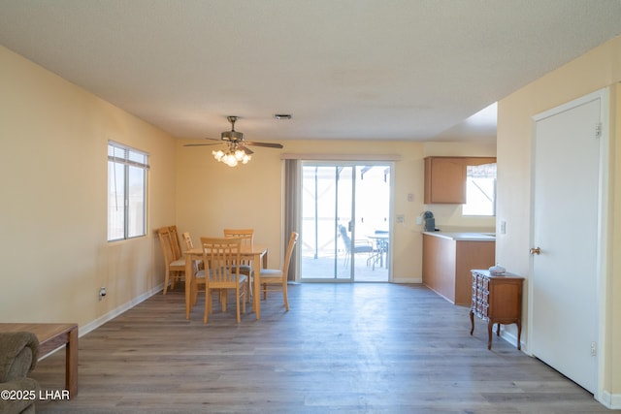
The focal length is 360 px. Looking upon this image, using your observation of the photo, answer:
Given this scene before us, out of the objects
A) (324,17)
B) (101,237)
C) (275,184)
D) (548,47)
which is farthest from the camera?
(275,184)

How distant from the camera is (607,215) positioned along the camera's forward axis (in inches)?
95.0

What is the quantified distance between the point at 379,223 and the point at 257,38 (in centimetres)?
459

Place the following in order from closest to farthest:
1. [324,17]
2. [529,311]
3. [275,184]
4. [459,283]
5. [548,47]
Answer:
[324,17] < [548,47] < [529,311] < [459,283] < [275,184]

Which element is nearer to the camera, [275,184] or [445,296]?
[445,296]

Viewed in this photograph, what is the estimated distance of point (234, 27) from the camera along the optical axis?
227cm

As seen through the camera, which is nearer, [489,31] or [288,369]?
[489,31]

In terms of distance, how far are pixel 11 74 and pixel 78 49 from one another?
57 centimetres

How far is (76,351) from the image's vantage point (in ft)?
7.98

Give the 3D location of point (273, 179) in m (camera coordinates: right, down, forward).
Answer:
(-0.66, -0.48, 6.26)

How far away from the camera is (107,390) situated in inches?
101

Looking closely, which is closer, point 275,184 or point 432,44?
point 432,44

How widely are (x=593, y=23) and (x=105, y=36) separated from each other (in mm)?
3153

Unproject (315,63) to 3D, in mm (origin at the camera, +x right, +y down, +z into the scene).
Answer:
(43, -1144, 2832)

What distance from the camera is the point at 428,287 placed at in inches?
235

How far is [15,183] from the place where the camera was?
9.01 feet

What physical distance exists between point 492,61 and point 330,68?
126 cm

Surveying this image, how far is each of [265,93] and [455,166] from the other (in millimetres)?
3852

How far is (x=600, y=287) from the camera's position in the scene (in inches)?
96.7

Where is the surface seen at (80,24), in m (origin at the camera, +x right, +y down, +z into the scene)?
(-1.47, -1.16, 2.27)

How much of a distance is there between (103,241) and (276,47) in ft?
9.68

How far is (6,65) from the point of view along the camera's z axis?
2.66 metres

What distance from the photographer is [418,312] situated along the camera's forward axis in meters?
4.52
